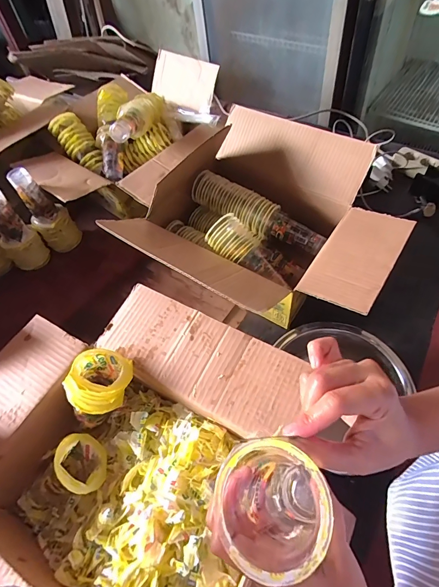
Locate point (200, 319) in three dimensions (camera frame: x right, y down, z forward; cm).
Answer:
(-2.9, 3.8, 51.6)

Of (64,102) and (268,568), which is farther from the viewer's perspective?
(64,102)

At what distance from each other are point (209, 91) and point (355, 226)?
1.779 ft

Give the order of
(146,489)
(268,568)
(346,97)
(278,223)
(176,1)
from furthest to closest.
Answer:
(176,1) → (346,97) → (278,223) → (146,489) → (268,568)

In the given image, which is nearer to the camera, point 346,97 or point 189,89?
point 189,89

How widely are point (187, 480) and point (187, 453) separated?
1.23 inches

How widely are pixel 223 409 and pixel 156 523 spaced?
5.82 inches

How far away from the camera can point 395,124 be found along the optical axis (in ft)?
3.65

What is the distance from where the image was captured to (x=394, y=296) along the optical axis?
67.7 cm

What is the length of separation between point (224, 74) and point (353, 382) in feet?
4.55

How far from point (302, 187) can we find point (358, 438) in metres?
0.57

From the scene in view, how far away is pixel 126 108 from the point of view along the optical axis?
80.8 centimetres

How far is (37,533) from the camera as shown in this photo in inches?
19.28

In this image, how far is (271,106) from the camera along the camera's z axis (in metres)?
1.38

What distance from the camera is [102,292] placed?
2.536 feet

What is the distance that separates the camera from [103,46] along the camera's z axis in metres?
1.07

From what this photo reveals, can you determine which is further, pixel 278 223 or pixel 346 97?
pixel 346 97

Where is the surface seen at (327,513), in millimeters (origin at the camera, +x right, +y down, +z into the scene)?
(63, 127, 198)

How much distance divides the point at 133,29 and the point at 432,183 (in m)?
1.77

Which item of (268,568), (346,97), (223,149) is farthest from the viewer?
(346,97)

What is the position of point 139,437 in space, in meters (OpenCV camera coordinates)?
(-0.113, 0.202, 0.490)

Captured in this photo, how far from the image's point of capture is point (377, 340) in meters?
0.56

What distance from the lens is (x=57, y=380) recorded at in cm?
50.0
